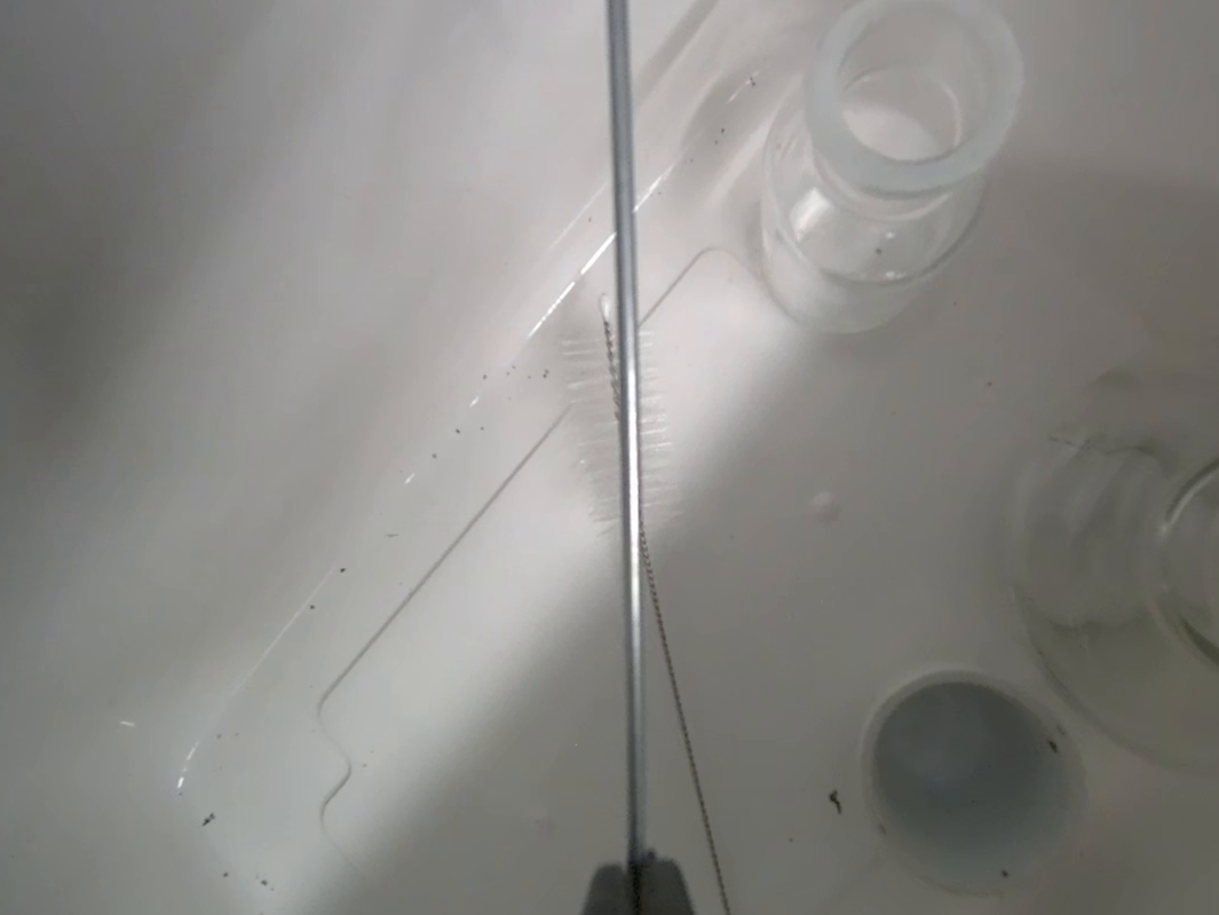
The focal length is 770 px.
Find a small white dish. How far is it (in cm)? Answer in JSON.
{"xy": [972, 791], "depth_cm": 20.1}
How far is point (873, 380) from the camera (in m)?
0.206
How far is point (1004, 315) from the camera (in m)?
0.201
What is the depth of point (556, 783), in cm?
21.8
